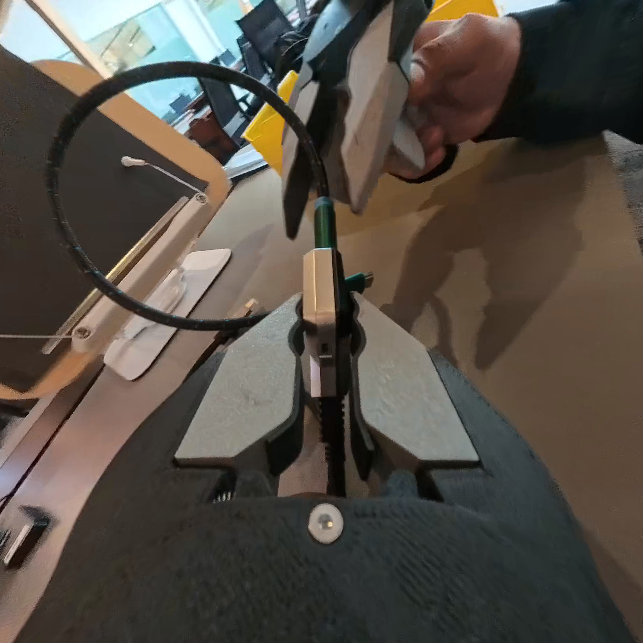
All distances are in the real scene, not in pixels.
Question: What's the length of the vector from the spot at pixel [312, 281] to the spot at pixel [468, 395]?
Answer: 70 mm

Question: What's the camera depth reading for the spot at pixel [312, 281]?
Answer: 119 mm

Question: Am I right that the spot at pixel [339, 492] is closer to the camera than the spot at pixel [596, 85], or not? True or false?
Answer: true

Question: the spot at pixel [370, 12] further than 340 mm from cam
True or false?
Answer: false

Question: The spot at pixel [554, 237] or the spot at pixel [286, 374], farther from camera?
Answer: the spot at pixel [554, 237]

